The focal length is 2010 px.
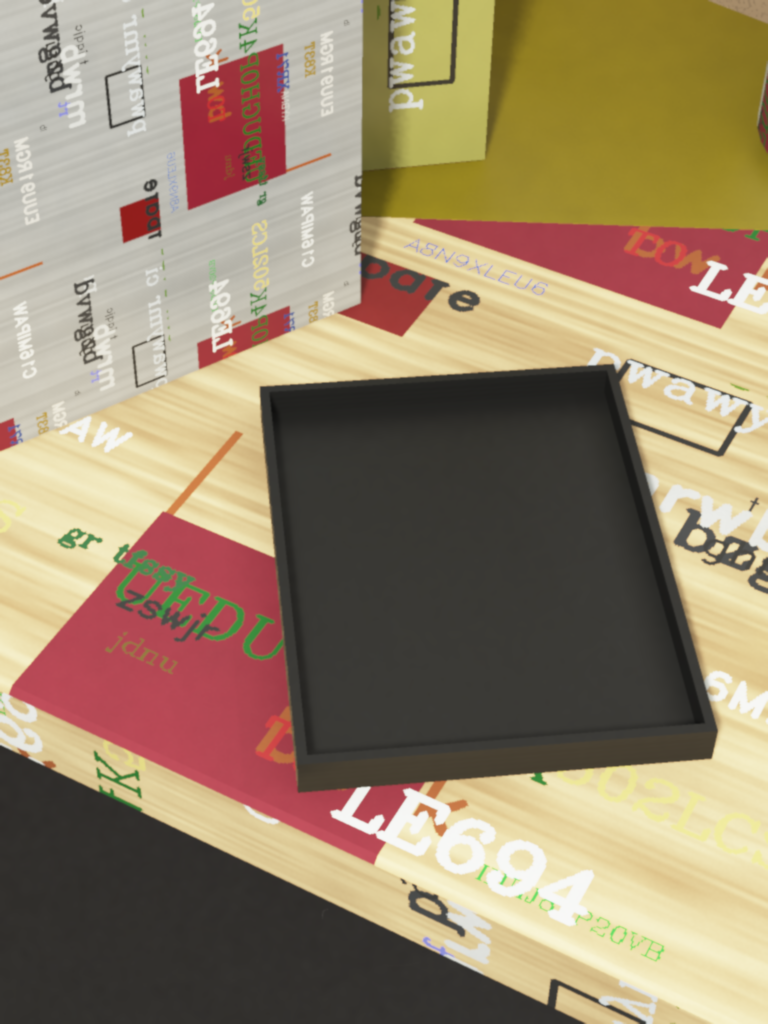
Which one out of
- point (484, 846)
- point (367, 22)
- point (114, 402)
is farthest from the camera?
point (367, 22)

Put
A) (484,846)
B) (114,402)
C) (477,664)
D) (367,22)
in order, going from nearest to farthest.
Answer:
(484,846)
(477,664)
(114,402)
(367,22)

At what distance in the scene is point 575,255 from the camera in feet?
2.18

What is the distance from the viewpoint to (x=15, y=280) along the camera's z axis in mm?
557

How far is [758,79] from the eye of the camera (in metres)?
0.74

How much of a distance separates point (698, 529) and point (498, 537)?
0.06 meters

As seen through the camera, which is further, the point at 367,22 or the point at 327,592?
the point at 367,22

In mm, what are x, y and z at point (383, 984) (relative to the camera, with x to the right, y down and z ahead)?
(0, 304, 1294)

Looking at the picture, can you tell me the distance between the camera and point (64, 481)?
0.59 metres

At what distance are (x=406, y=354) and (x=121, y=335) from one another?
92 millimetres

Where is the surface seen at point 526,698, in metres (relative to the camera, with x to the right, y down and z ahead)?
(0.038, 0.049, 0.531)

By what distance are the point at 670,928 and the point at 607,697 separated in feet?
0.23

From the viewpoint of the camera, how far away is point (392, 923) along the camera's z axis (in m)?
0.51

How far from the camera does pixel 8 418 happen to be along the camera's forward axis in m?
0.59

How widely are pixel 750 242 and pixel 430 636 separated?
20.7cm

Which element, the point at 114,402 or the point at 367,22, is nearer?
the point at 114,402

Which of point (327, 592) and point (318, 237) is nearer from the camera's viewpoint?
point (327, 592)

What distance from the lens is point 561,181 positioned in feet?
2.27

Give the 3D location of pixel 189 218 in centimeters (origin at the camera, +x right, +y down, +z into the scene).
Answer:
(-5.6, -8.5, 58.0)

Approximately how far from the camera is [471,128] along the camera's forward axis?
27.09 inches

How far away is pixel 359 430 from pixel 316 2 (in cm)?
12.5

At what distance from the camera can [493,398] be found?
0.61 metres

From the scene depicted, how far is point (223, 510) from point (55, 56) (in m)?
0.14
